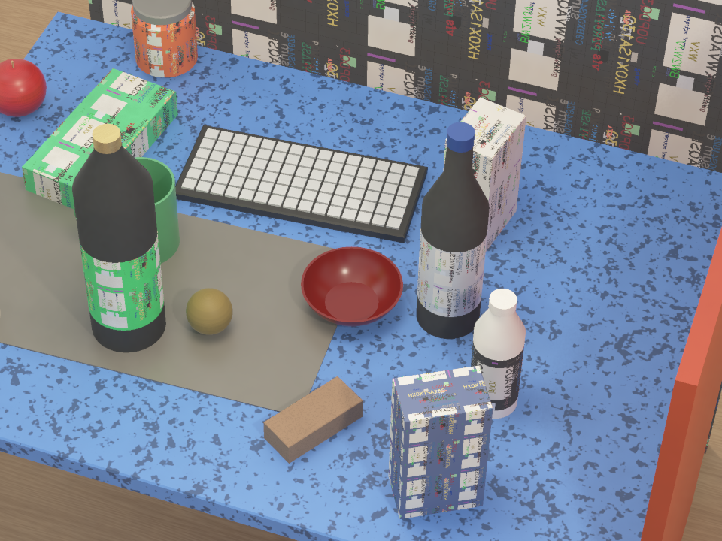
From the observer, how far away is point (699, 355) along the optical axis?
167.3cm

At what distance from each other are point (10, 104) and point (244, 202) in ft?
1.126

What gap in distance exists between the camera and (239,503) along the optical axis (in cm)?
206.2

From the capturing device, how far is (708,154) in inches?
100.67

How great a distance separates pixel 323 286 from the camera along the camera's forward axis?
7.433 ft

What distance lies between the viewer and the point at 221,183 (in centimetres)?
237.6

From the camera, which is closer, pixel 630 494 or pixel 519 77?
pixel 630 494

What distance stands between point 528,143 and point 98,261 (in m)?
0.646

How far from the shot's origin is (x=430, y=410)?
1.933m

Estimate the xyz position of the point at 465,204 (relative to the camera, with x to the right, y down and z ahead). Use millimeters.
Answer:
(115, -74, 2078)

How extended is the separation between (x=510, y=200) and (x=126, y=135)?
1.622ft

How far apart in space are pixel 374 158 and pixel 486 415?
566mm

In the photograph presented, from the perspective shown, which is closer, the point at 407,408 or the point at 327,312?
the point at 407,408

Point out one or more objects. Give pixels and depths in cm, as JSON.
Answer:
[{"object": "bowl", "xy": [352, 285], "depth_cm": 227.4}, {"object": "bottle", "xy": [119, 246], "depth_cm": 207.0}]

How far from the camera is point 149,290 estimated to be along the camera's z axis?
2145 millimetres

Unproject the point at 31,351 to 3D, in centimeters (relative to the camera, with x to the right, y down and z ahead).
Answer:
(-38.6, 9.5, 220.6)

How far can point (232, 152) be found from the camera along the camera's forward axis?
7.918 ft

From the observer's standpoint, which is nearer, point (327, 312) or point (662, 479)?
point (662, 479)
